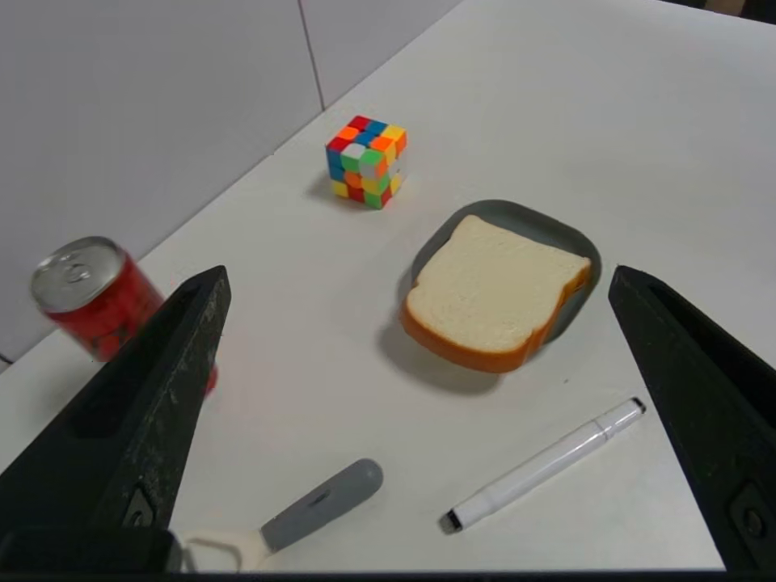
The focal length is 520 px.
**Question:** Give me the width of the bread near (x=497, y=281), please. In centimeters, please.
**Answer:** That'd be about 10.4 cm.

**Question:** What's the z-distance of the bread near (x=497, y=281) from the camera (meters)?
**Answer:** Around 0.382 m.

